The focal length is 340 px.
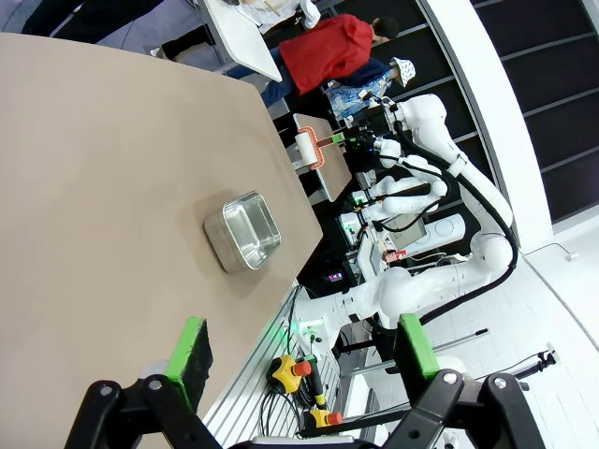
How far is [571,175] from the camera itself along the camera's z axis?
12.431ft

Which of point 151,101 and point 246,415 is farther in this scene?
point 246,415

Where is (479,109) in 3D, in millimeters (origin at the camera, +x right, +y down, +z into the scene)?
(2365, -1569, 3827)

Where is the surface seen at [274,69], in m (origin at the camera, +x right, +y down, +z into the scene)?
(-0.116, -0.768, 1.508)

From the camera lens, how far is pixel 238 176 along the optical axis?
77.1 cm

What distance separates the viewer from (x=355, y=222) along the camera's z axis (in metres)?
2.240

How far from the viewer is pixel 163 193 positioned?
508mm

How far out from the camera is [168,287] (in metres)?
0.451

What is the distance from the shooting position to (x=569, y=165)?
3755mm

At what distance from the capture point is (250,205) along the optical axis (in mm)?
713

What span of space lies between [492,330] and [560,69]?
366.9 cm

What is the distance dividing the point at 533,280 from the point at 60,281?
14.816 feet

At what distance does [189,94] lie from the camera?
0.687 m

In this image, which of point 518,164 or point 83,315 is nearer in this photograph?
point 83,315

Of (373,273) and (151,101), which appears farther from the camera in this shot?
(373,273)

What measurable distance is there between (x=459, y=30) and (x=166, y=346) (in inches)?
186.65

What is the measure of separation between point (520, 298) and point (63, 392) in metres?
4.257
